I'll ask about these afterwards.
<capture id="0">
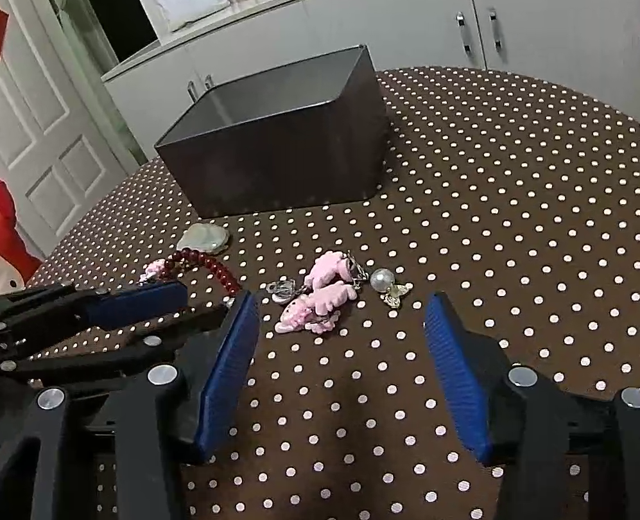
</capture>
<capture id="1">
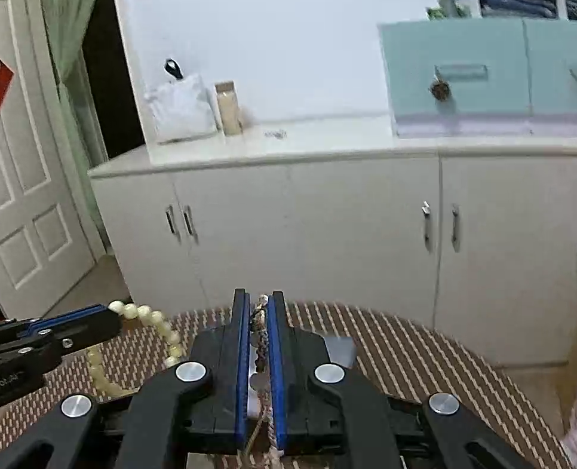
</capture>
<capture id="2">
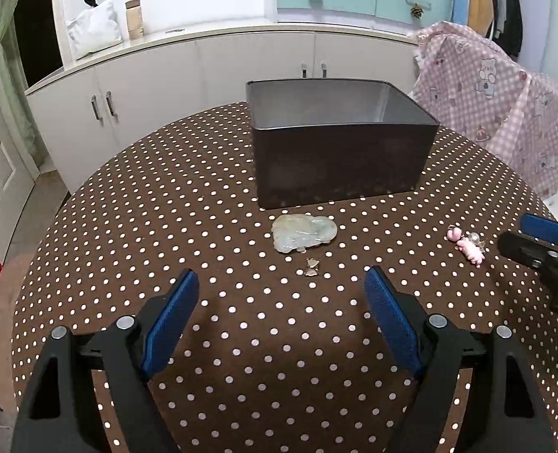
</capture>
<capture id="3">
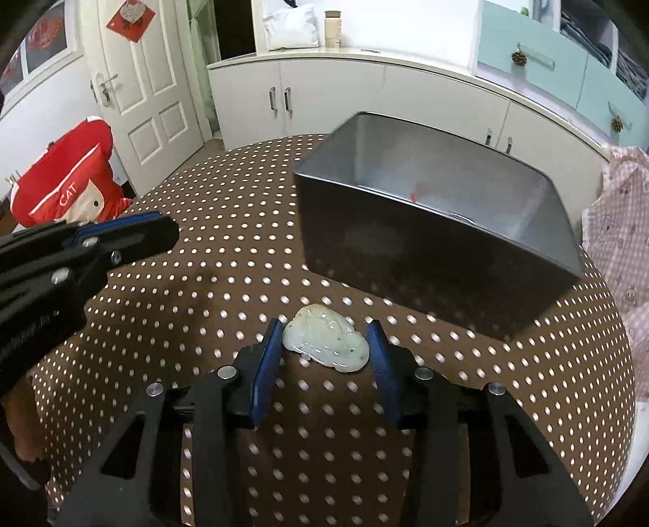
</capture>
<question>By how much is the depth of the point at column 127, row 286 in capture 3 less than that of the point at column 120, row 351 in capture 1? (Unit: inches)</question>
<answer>10.5</answer>
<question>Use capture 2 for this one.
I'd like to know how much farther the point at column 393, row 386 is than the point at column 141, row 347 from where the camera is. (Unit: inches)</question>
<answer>1.7</answer>
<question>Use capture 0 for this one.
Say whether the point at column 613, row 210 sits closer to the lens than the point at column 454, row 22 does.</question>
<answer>Yes</answer>
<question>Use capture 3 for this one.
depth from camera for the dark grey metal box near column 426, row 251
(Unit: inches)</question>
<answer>3.9</answer>
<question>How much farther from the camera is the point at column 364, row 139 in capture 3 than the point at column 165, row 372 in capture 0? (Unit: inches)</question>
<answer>3.2</answer>
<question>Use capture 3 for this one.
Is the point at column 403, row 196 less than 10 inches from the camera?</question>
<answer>Yes</answer>
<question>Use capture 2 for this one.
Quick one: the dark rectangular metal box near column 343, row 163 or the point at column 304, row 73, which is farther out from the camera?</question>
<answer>point at column 304, row 73</answer>
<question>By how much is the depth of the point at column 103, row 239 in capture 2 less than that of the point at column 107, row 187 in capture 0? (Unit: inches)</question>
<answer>73.3</answer>
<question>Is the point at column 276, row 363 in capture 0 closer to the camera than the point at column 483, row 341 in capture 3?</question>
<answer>No</answer>
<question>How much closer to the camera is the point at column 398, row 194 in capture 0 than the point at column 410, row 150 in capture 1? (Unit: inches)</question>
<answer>22.3</answer>
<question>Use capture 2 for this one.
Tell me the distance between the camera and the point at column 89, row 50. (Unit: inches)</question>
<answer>28.5</answer>
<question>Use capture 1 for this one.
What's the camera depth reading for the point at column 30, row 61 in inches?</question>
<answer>63.5</answer>
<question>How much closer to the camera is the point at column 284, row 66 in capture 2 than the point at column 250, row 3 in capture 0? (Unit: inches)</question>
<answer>8.8</answer>
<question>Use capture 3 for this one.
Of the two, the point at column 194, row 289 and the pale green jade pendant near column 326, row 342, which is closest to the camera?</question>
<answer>pale green jade pendant near column 326, row 342</answer>
